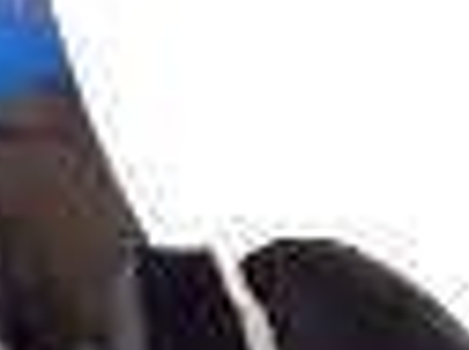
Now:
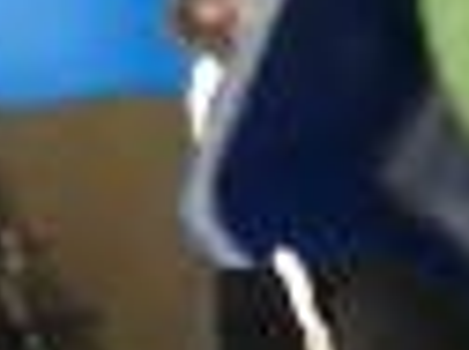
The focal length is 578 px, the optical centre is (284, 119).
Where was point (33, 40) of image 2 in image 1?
out of view
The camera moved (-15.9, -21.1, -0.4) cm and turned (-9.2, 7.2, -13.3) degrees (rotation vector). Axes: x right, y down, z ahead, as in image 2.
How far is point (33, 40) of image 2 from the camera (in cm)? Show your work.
Match in image 1: out of view, so can't triangulate
Depth by eye ~ 61.0 cm
